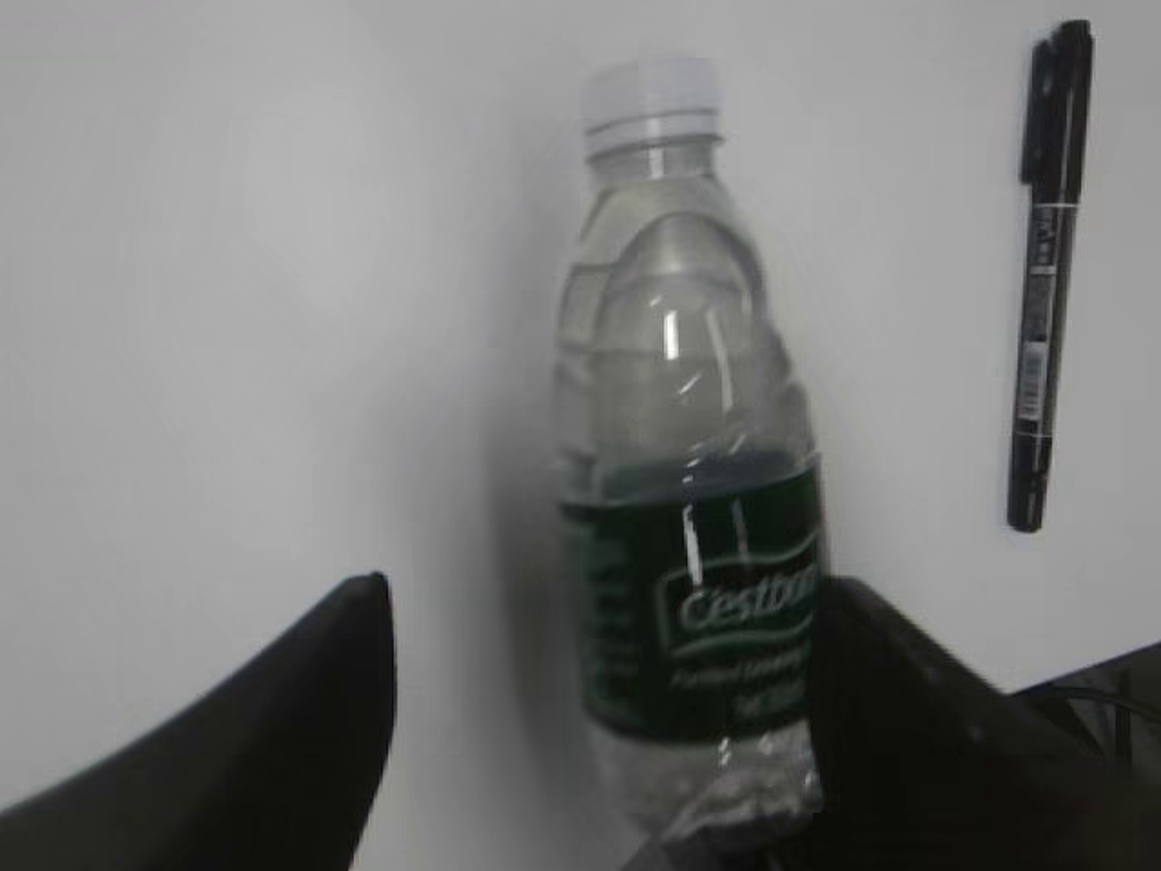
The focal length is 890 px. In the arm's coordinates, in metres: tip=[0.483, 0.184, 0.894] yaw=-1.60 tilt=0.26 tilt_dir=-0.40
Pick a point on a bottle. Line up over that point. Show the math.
Bottle: at (686, 688)
Going straight down, the gripper lands at: (547, 462)
Offset right in the picture ~ 0.026 m
Offset up in the picture ~ -0.037 m
Picture right, in the arm's axes = (cos(yaw), sin(yaw)) = (cos(-1.60), sin(-1.60)) = (-0.029, -1.000)
Picture up, in the arm's axes = (-sin(yaw), cos(yaw)) = (1.000, -0.029)
Move = offset right * picture right + offset up * picture up = 0.026 * (-0.029, -1.000) + (-0.037) * (1.000, -0.029) = (-0.038, -0.025) m
New position = tip + move = (0.483, 0.184) + (-0.038, -0.025) = (0.445, 0.159) m
Distance to move = sqrt((-0.038)**2 + (-0.025)**2) = 0.045 m
Lined up to begin with (within 0.02 m)? 0.045 >= 0.02, so no
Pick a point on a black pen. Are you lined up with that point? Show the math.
Black pen: at (1062, 62)
Going straight down, the gripper lands at: (547, 462)
Offset right in the picture ~ 0.135 m
Offset up in the picture ~ 0.107 m
Picture right, in the arm's axes = (cos(yaw), sin(yaw)) = (cos(-1.60), sin(-1.60)) = (-0.029, -1.000)
Picture up, in the arm's axes = (-sin(yaw), cos(yaw)) = (1.000, -0.029)
Move = offset right * picture right + offset up * picture up = 0.135 * (-0.029, -1.000) + 0.107 * (1.000, -0.029) = (0.103, -0.138) m
New position = tip + move = (0.483, 0.184) + (0.103, -0.138) = (0.586, 0.046) m
Distance to move = sqrt(0.103**2 + (-0.138)**2) = 0.172 m
Lined up (within 0.02 m)? 0.172 >= 0.02, so no
